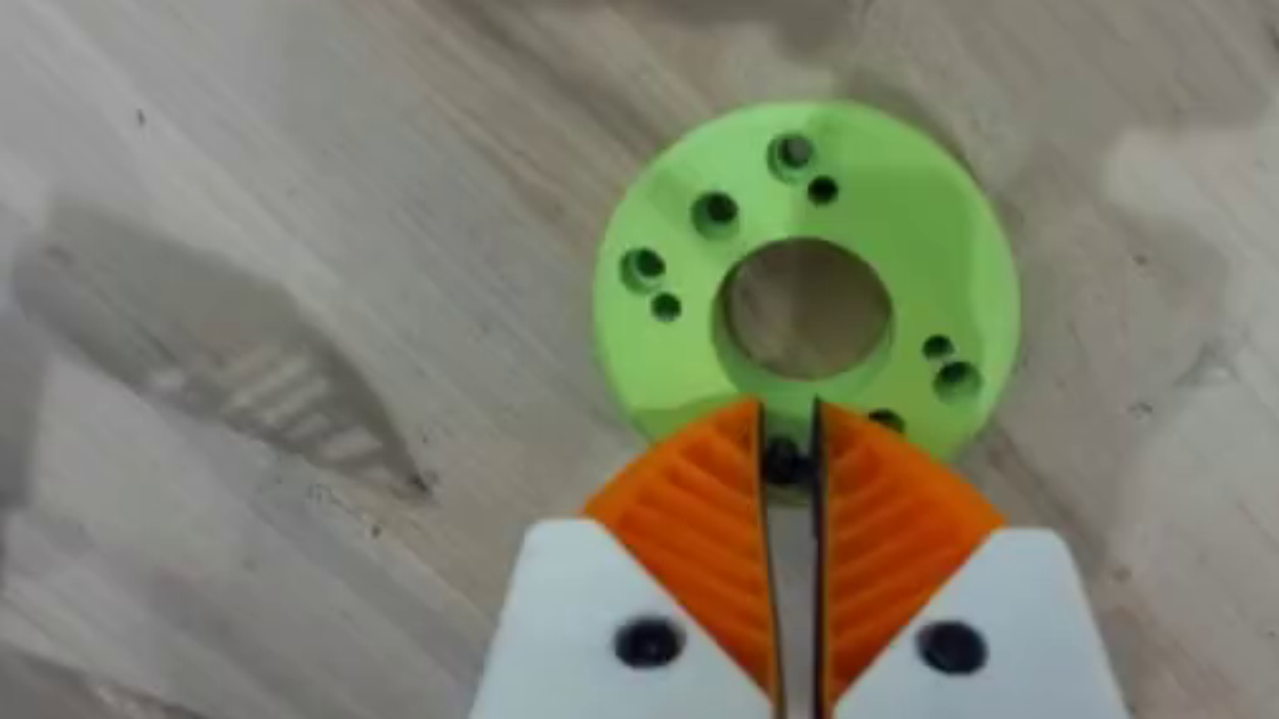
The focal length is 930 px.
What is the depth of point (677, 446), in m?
0.175
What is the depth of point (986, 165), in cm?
19.7
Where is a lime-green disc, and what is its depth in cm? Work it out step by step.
Location: (793, 170)
Endpoints: (598, 259), (1017, 288)
Apparent size = √((1017 − 598)² + (288 − 259)²) = 420 px
Real size ≈ 9.1 cm
Depth = focal length × real size ÷ apparent size = 930 × 9.1 ÷ 420 = 20.1 cm
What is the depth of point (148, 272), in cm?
22.0
